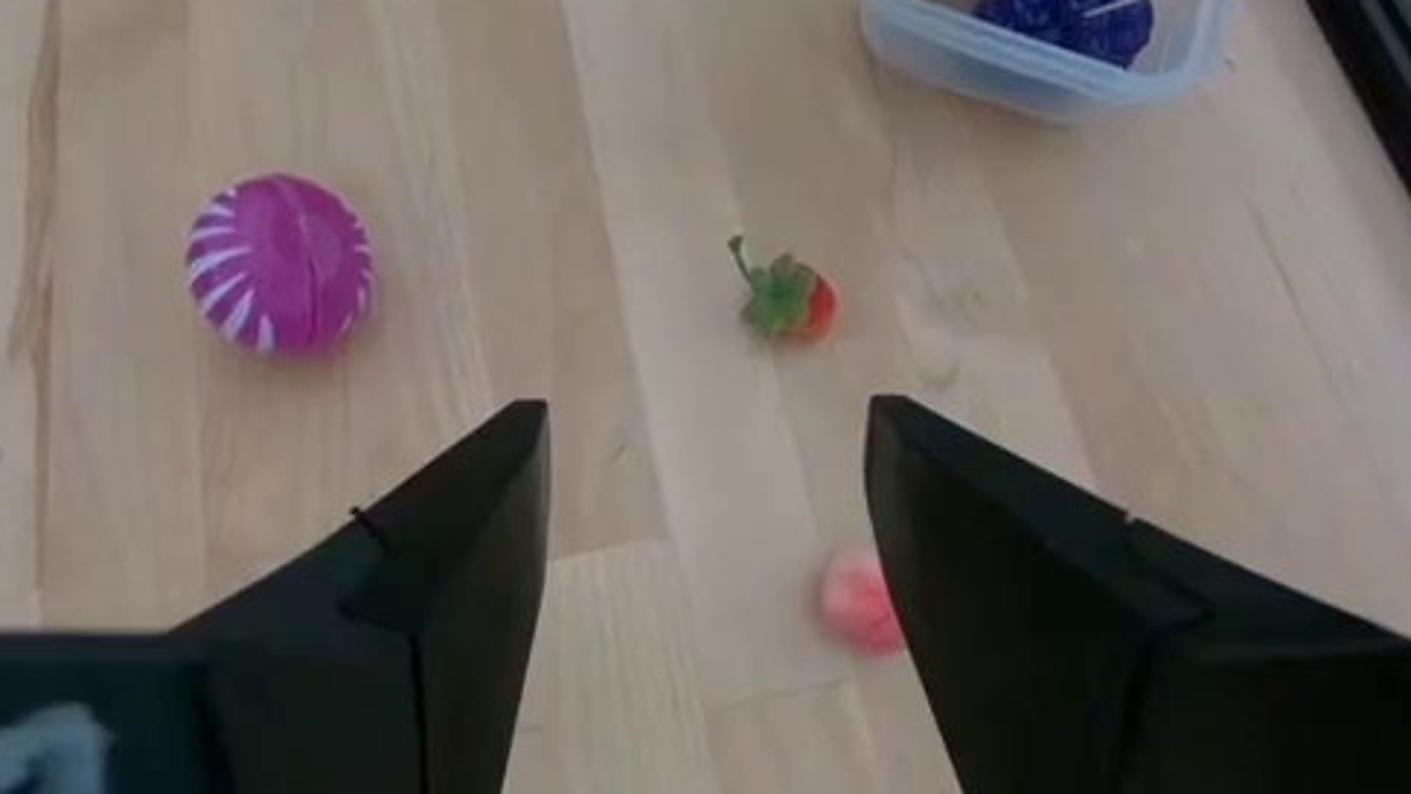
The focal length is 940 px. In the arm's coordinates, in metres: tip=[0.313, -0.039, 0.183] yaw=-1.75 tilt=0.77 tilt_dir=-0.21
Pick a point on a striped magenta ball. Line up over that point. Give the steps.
Striped magenta ball: pixel (280, 263)
Spot straight below the gripper: (634, 588)
Offset right in the picture ≈ -0.106 m
Offset up in the picture ≈ 0.086 m
Picture right, in the arm's axes = (cos(yaw), sin(yaw)) = (cos(-1.75), sin(-1.75)) = (-0.178, -0.984)
Picture up, in the arm's axes = (-sin(yaw), cos(yaw)) = (0.984, -0.178)
Move = offset right × picture right + offset up × picture up = -0.106 × (-0.178, -0.984) + 0.086 × (0.984, -0.178) = (0.103, 0.089) m
Goal = tip + move = (0.313, -0.039) + (0.103, 0.089) = (0.416, 0.050) m
Length of the move = √(0.103² + 0.089²) = 0.136 m
Lined up before the move (within 0.02 m)? 0.136 ≥ 0.02, so no
